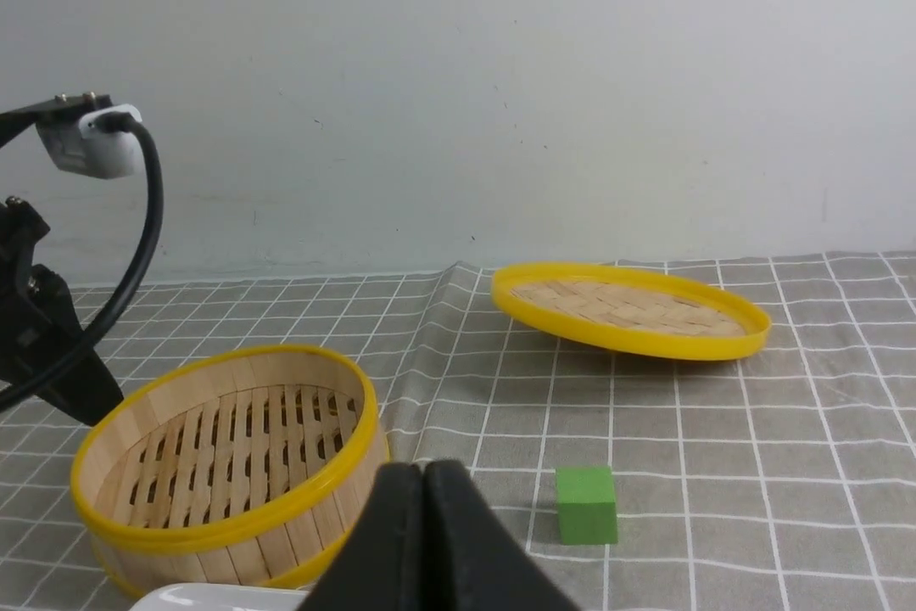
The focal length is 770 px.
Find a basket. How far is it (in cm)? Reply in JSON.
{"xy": [227, 463], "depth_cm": 58.7}
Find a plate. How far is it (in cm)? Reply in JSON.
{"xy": [616, 308], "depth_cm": 66.5}
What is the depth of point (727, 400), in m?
0.589
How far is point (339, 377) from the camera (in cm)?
62.4
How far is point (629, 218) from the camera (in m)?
0.803
